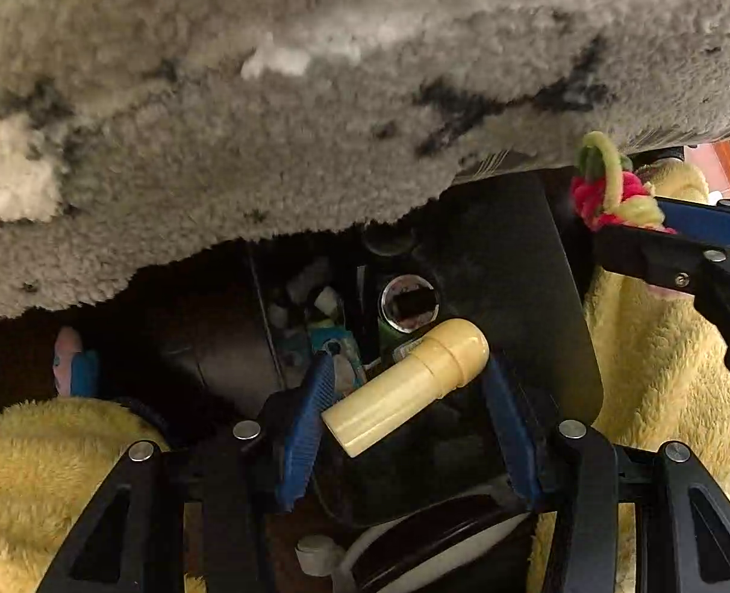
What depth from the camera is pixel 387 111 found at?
0.322 feet

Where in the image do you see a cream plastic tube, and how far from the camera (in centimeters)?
(408, 387), 10.3 centimeters

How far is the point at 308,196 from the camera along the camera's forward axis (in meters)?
0.13

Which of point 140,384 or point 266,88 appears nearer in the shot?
point 266,88

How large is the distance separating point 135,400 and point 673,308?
0.48 meters

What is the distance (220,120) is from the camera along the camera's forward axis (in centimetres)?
7.7

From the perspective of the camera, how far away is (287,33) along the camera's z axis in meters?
0.06

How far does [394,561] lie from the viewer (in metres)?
0.25

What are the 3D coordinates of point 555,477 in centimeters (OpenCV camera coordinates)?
(3.9, 4.0, 6.5)

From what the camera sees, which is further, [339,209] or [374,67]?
[339,209]

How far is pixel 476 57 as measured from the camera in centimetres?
8.3

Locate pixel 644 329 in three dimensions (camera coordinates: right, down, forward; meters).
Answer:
(0.241, 0.035, 0.256)

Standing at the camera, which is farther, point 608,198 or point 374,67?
point 608,198

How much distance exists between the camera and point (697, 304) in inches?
3.05

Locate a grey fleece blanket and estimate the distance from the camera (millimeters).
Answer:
(350, 59), 72 millimeters

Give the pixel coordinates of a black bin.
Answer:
[531,300]

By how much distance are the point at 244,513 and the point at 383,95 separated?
103 millimetres

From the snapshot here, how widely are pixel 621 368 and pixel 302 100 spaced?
306 mm

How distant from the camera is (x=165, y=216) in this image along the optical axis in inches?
4.22

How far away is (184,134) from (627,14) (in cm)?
13.4
